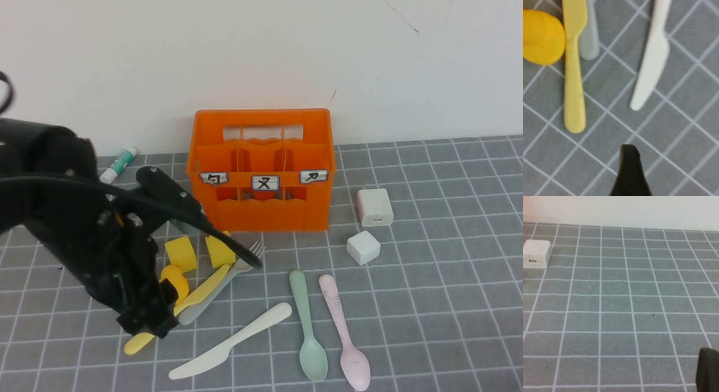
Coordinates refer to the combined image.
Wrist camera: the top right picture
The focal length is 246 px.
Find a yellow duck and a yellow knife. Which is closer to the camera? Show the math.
Yellow duck: at (539, 36), depth ≈ 21.3 cm
Yellow knife: at (573, 69), depth ≈ 24.1 cm
Comparison: 21.3 < 24.1
Closer: yellow duck
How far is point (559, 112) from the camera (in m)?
0.259
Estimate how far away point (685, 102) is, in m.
0.259
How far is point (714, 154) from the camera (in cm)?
27.0
